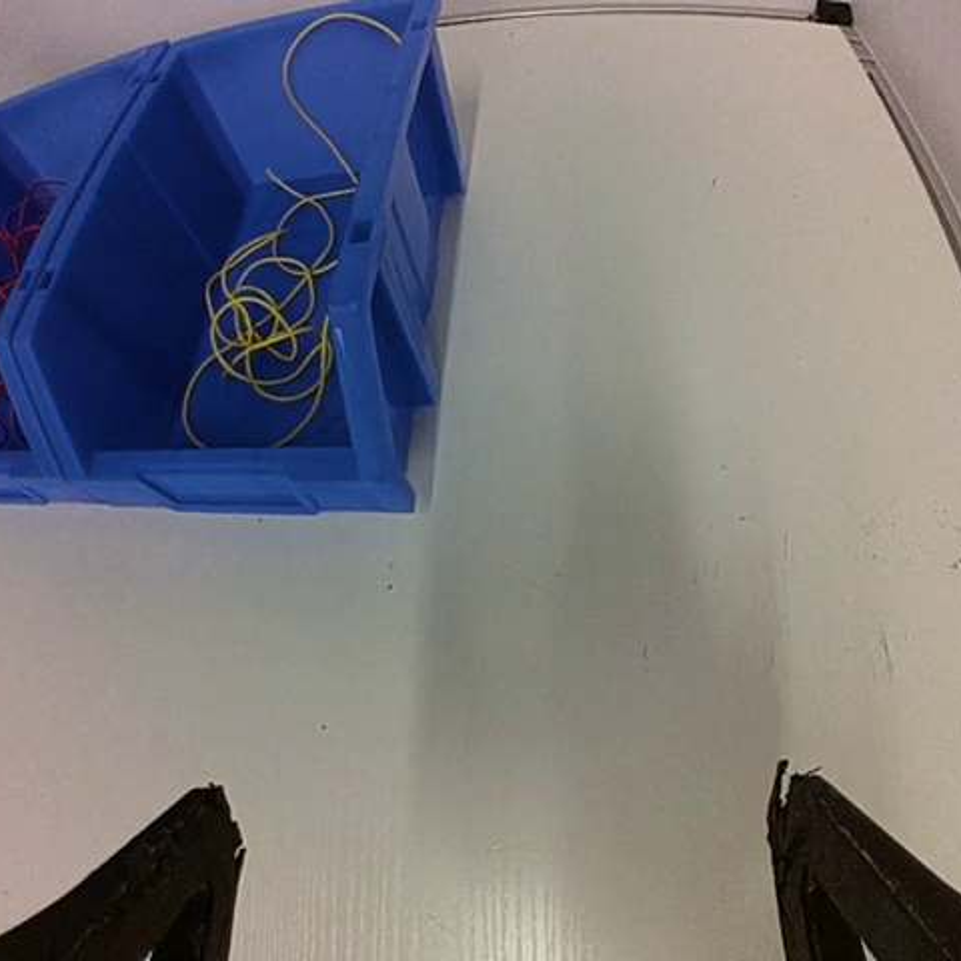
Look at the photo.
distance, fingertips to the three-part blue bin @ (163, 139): 345 millimetres
